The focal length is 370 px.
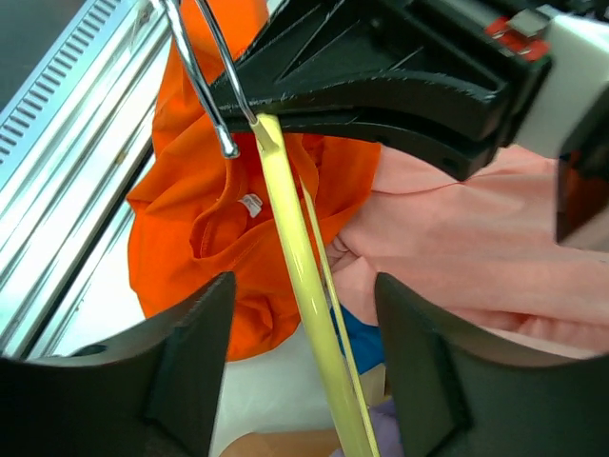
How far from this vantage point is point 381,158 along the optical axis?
17.72 inches

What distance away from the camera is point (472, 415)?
0.062 meters

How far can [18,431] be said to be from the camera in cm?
4.3

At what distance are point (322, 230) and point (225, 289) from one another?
0.278 metres

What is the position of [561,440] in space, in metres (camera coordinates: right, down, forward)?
(0.031, 0.026, 0.045)

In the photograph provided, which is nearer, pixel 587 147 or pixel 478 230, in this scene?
pixel 587 147

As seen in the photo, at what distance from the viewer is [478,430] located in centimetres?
6.3

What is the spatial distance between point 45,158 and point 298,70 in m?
0.351

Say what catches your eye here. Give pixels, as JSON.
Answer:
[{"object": "hanger", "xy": [303, 276]}]

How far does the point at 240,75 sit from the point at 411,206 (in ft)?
1.007

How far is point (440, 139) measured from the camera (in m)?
0.151

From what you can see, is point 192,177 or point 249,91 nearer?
point 249,91

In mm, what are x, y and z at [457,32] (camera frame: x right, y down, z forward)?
(49, -66, 121)

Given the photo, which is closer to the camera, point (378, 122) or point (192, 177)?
point (378, 122)

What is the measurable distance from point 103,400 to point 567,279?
24.8 cm

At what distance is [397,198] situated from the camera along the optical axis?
434mm

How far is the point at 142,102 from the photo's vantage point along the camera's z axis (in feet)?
1.369

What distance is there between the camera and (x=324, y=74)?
0.481 feet
